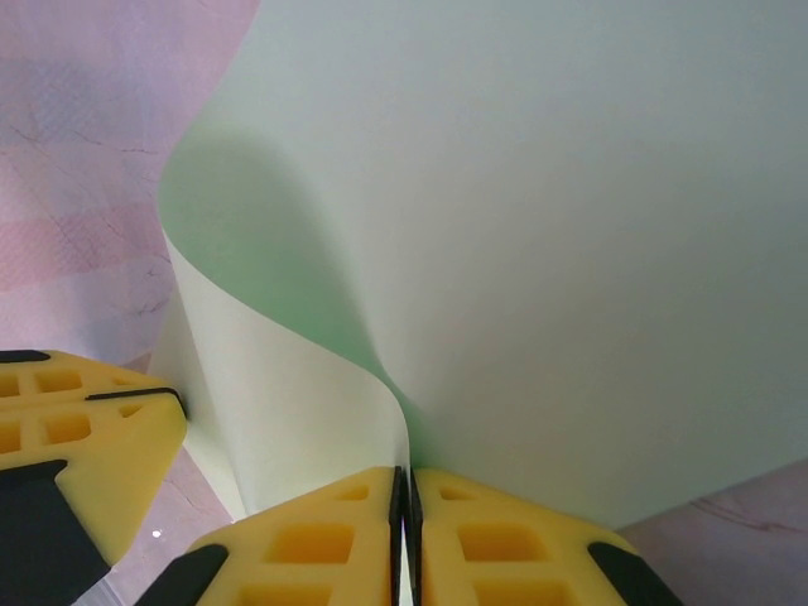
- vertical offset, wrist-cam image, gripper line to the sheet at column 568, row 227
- 5.4 centimeters up relative to the gripper axis.
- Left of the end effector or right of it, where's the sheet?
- I'm going with right.
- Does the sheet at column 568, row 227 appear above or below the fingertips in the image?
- In the image, the sheet at column 568, row 227 is above the fingertips.
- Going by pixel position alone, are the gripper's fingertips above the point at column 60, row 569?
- Yes.
